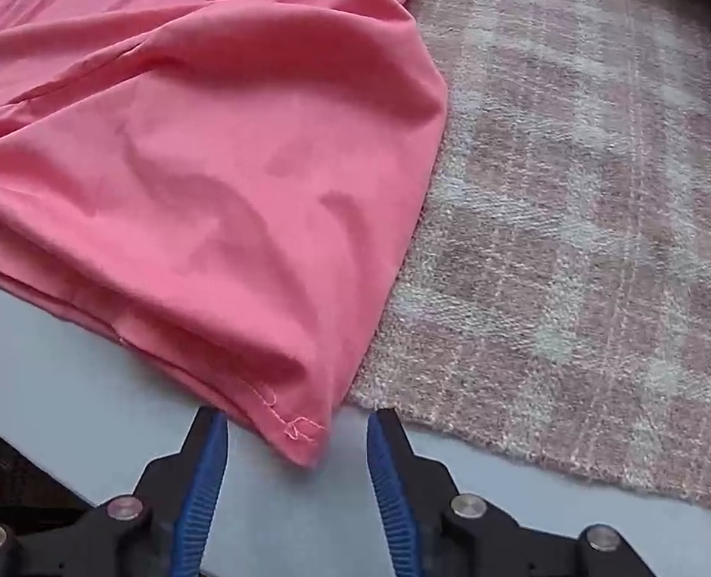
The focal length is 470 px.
**How long would a straight line from point (653, 159) to point (63, 367) be?
A. 252 mm
B. 113 mm
C. 169 mm**
A. 252 mm

**Depth reading at point (475, 451)?
A. 134 mm
B. 79 mm**
A. 134 mm

**Point (426, 379) is how far from the camera?
A. 277 mm
B. 73 mm
C. 142 mm**
C. 142 mm

